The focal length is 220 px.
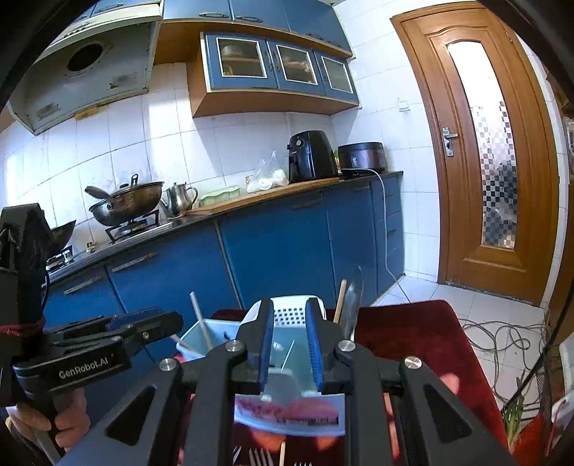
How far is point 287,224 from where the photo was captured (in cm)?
82.9

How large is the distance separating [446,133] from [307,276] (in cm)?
118.7

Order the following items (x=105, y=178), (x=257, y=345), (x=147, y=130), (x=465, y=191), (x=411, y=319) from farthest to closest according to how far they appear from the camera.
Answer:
(x=465, y=191) → (x=147, y=130) → (x=105, y=178) → (x=411, y=319) → (x=257, y=345)

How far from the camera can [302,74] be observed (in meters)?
0.982

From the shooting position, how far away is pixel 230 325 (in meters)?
0.252

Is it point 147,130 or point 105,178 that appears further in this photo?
point 147,130

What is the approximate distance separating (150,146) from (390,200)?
1436 millimetres

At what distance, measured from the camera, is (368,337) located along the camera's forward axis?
0.355m

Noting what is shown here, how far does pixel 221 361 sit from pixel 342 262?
1.028 meters

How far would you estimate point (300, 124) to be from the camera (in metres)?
1.394

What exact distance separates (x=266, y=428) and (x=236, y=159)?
125.4 centimetres

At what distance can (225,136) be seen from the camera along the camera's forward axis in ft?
3.648

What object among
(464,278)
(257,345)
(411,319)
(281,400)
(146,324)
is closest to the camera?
(257,345)

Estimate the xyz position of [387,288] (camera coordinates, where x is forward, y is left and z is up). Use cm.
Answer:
(140.5, -69.5, -27.9)

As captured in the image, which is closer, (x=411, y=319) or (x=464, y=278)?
(x=411, y=319)

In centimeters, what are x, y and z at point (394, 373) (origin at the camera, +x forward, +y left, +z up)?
(6.5, -4.0, -4.6)

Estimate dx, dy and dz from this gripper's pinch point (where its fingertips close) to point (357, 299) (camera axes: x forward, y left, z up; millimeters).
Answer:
(58, -61, -10)

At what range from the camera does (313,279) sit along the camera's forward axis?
953 mm

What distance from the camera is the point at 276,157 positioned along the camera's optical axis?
1.108 metres

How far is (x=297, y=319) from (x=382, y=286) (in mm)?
1154

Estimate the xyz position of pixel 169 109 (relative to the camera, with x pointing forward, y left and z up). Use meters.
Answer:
(0.892, 0.644, 0.757)

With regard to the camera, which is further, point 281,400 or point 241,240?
point 241,240

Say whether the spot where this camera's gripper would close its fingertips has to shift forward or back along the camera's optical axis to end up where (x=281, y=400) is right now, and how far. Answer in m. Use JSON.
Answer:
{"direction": "forward", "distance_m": 0.051}

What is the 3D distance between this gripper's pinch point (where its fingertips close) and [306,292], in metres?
0.830

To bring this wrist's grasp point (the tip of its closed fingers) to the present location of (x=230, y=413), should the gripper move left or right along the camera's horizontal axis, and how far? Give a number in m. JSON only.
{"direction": "left", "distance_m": 0.019}

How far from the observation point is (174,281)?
1.995 ft

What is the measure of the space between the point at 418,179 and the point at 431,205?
0.621 ft
